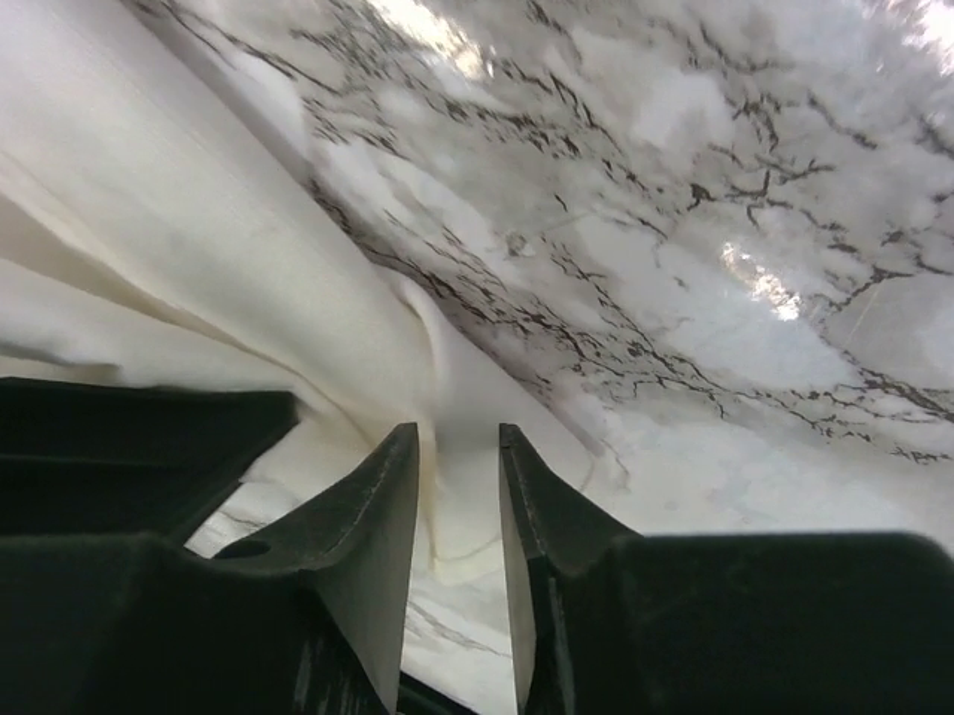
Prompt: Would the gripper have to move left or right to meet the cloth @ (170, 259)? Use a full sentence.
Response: To reach the cloth @ (170, 259), the hand has to go left.

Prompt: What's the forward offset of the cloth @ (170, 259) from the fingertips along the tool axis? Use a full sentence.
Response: The forward distance from the fingertips along the gripper's axis to the cloth @ (170, 259) is 0.041m.

